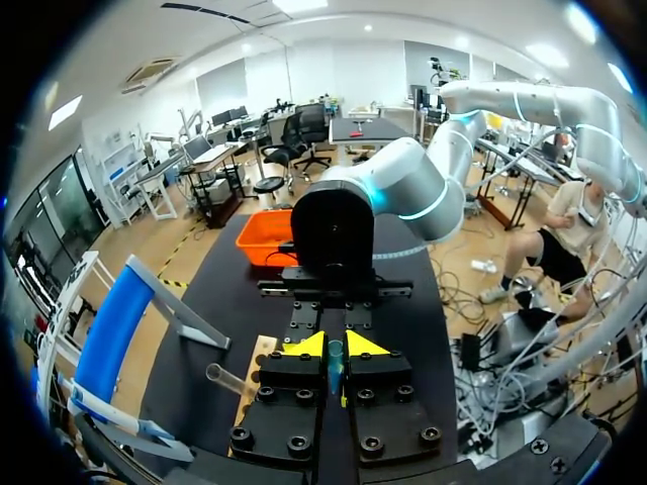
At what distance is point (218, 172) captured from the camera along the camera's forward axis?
2535 millimetres

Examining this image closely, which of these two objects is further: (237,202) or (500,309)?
(237,202)

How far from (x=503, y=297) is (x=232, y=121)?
609.2 centimetres

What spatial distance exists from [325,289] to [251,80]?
5.71 meters

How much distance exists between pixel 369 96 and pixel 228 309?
498.7cm

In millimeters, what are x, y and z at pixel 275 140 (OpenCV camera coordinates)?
(-1068, -2036, 3403)

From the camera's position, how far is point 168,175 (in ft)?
11.10

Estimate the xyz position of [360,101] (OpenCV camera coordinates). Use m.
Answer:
(0.570, -3.363, 3.867)

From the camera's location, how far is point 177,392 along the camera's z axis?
1.004ft

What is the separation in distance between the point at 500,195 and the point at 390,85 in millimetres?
3311

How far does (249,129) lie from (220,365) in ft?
8.25

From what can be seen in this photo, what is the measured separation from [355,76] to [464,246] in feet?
13.89

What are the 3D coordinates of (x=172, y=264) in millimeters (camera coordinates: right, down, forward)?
(-1663, 111, 1744)

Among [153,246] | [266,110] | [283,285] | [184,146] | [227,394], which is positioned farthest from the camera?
[266,110]

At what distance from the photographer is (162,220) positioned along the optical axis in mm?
2432

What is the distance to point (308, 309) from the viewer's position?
0.17 metres

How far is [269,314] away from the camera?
0.46m

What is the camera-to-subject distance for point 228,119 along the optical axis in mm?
4179

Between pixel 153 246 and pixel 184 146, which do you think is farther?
pixel 153 246

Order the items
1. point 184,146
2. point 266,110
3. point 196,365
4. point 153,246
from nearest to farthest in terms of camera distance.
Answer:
point 196,365, point 184,146, point 153,246, point 266,110

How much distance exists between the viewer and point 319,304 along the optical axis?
18.0cm

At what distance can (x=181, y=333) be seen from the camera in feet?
1.34

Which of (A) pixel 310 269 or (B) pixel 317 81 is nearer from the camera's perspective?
(A) pixel 310 269
